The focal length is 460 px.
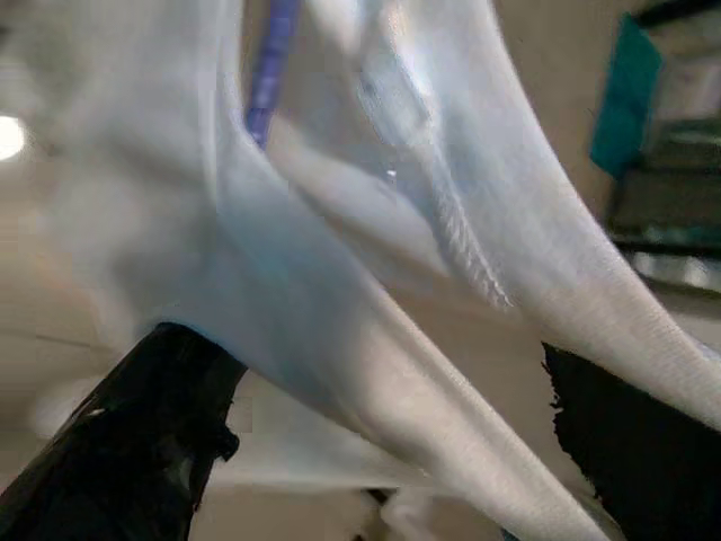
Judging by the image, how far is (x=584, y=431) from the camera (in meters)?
0.07

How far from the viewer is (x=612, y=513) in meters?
0.07

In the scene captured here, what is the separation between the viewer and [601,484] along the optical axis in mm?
71

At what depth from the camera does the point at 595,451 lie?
7.2 cm

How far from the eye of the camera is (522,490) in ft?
0.25

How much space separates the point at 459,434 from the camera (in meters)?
0.07
